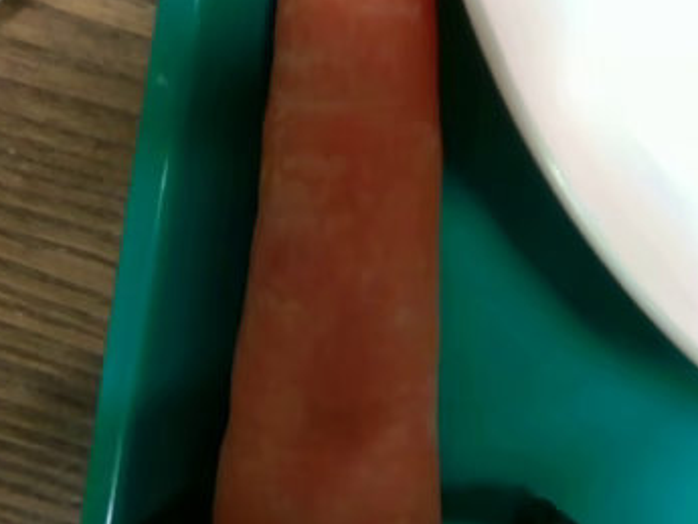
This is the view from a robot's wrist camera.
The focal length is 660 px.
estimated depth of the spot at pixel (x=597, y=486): 0.094 metres.
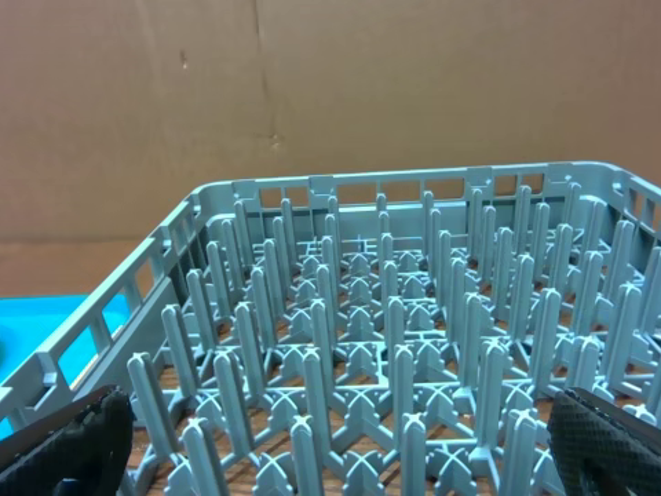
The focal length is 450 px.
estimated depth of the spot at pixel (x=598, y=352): 0.253 metres.
